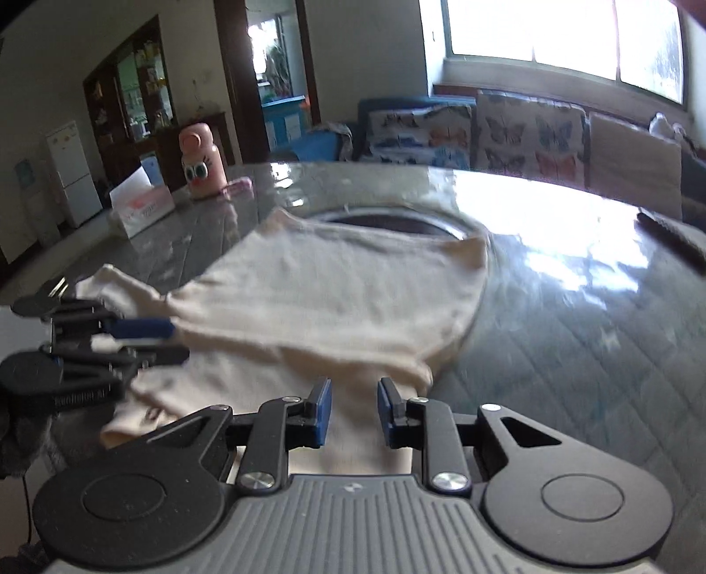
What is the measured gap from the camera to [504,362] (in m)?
0.218

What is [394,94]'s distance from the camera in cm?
174.8

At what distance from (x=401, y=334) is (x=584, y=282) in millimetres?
208

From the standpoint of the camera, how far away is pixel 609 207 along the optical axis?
416 mm

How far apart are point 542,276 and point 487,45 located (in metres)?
2.626

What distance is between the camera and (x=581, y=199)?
44.0 centimetres

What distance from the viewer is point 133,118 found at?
323.3cm

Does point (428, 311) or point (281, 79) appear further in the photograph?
point (281, 79)

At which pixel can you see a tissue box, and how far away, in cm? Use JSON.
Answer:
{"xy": [141, 208], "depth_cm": 50.4}

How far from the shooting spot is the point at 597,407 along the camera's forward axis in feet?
0.565

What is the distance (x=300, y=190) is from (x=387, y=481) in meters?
0.543

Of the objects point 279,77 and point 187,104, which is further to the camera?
point 279,77

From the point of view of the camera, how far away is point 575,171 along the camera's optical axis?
1.294m

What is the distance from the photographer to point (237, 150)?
2543mm

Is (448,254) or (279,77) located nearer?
(448,254)

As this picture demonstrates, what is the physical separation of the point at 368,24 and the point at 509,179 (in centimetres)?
181.8

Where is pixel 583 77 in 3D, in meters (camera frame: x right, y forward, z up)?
(1.690, 1.504, 1.682)

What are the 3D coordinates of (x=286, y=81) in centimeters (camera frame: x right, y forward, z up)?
(-86.6, 342.7, 289.2)
